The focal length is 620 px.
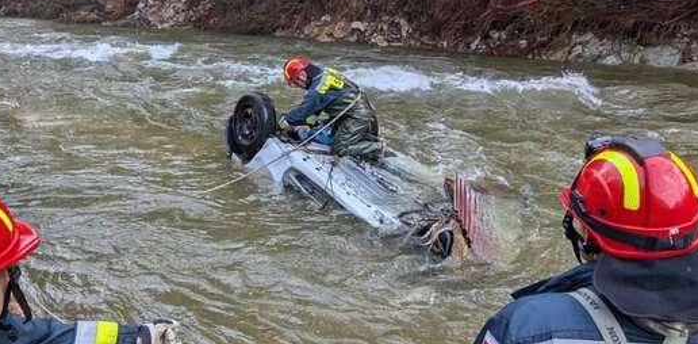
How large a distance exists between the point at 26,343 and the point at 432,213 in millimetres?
3243

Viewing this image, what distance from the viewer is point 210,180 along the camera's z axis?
21.2ft

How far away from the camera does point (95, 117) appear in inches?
343

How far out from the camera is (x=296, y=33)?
60.8 ft

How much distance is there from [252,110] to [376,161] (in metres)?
1.46

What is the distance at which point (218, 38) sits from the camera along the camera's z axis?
17.9 metres

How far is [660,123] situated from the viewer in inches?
334

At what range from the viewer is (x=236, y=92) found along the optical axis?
34.4 feet

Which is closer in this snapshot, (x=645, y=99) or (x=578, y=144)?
(x=578, y=144)

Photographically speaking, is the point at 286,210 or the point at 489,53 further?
the point at 489,53

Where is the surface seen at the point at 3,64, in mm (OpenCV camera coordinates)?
(-7592, -2378, 12815)

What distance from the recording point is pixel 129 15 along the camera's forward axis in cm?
2252

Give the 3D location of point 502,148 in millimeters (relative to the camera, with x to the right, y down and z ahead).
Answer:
(1793, -274, 7603)

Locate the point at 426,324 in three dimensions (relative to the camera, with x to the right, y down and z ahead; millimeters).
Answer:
(476, 954, 3906)

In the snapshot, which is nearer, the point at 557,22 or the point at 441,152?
the point at 441,152

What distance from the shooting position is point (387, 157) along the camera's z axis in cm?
587

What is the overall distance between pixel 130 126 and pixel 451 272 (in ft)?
18.3

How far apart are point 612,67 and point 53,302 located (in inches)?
451

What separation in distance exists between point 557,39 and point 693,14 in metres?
2.40

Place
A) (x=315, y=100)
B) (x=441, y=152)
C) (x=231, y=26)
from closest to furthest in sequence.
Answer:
(x=315, y=100), (x=441, y=152), (x=231, y=26)

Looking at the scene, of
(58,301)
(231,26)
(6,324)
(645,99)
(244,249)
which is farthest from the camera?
(231,26)

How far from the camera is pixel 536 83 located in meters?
11.1

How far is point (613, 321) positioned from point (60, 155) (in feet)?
22.5
